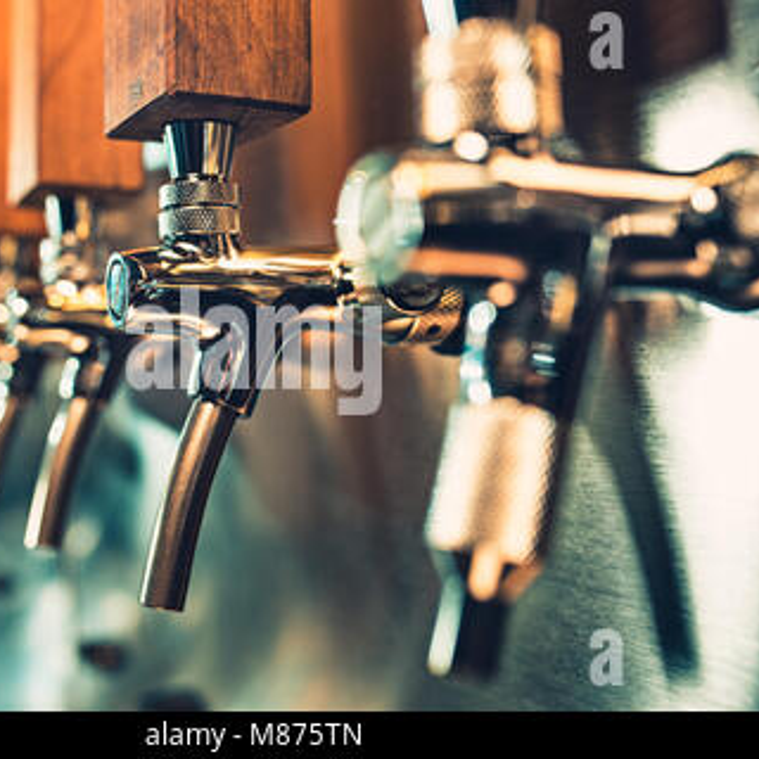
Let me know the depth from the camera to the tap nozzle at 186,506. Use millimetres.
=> 454mm
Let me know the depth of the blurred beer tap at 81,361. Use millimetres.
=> 602mm
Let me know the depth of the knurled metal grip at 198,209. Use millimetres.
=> 481mm
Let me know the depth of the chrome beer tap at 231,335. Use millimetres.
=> 474mm
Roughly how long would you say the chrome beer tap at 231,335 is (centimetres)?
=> 16.0cm
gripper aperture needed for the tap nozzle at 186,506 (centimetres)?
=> 1.2cm
